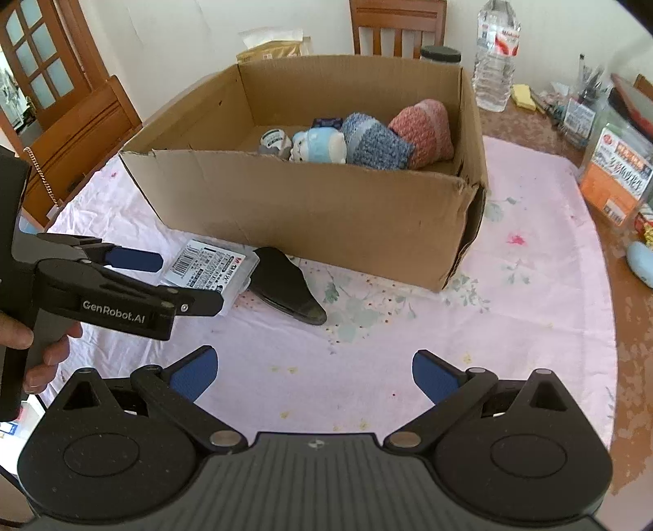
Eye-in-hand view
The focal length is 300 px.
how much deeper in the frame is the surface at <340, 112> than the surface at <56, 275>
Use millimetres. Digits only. 231
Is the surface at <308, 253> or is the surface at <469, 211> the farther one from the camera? surface at <308, 253>
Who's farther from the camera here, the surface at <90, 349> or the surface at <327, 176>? surface at <90, 349>
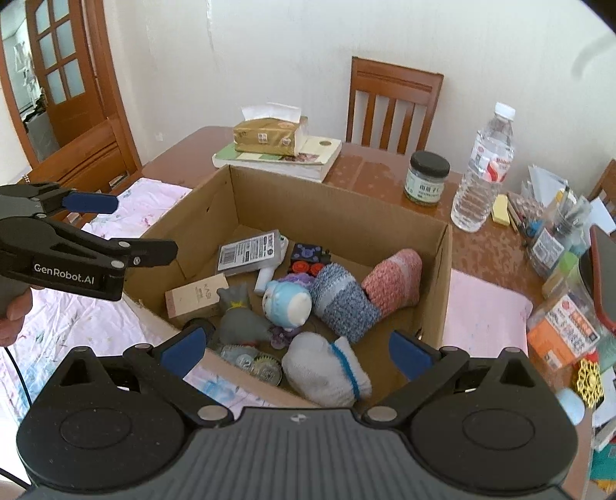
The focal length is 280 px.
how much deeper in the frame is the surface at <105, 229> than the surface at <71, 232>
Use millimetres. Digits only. 312
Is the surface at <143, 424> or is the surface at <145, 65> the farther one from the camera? surface at <145, 65>
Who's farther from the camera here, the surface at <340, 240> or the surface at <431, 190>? surface at <431, 190>
